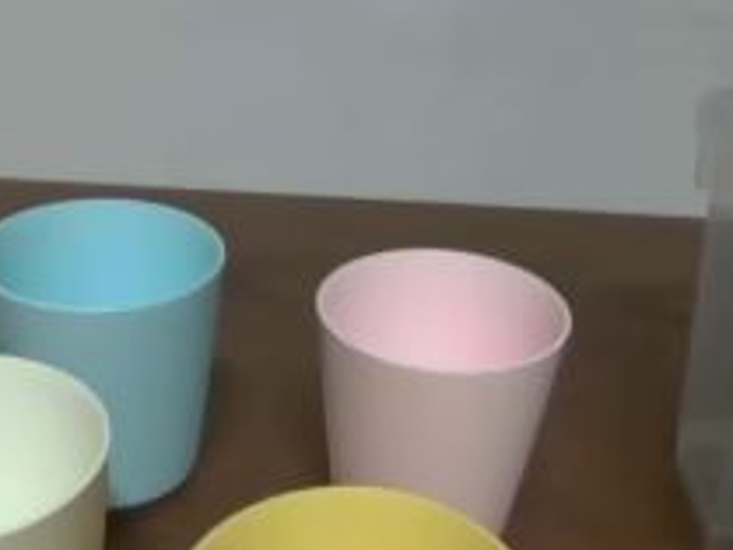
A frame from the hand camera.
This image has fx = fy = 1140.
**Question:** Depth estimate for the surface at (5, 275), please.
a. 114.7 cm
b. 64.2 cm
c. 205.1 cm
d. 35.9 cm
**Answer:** d

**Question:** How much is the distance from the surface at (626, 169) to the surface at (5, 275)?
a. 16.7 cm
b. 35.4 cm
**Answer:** b

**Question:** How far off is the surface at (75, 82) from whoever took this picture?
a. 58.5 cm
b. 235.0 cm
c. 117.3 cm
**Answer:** a

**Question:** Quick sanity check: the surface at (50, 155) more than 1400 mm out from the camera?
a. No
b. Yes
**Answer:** a

